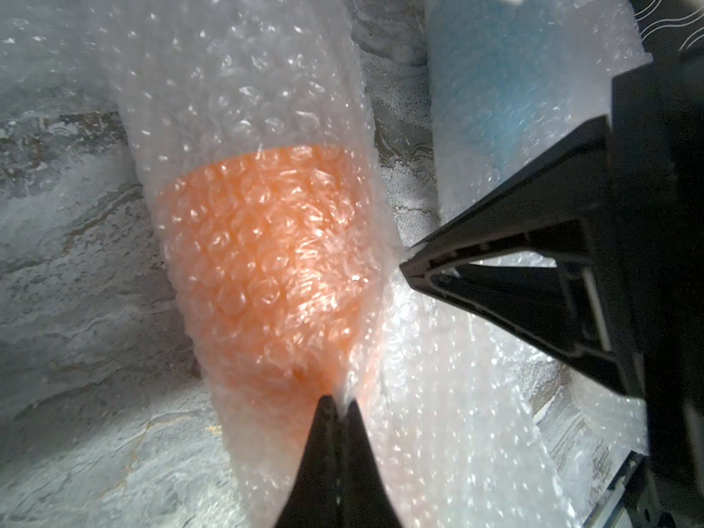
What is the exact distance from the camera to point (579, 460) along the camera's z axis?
273 mm

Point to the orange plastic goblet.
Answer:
(274,256)

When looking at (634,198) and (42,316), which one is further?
(42,316)

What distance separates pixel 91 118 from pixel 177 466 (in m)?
0.168

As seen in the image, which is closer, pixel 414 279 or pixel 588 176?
pixel 588 176

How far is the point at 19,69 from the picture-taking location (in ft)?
0.437

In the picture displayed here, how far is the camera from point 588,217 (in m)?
0.067

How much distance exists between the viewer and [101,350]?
13.7 cm

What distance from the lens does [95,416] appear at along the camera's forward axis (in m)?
0.134

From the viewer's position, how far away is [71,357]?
0.132 metres

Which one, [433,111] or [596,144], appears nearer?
[596,144]

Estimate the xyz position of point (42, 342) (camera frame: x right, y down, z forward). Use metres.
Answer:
(-0.138, 0.033, 0.128)

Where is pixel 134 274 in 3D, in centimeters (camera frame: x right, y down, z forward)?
(-11.0, 0.5, 14.5)

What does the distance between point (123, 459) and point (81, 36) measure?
0.198m

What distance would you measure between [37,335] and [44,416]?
33 millimetres

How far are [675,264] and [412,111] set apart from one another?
208mm

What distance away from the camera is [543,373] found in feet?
0.872

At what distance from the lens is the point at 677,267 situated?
0.211 ft
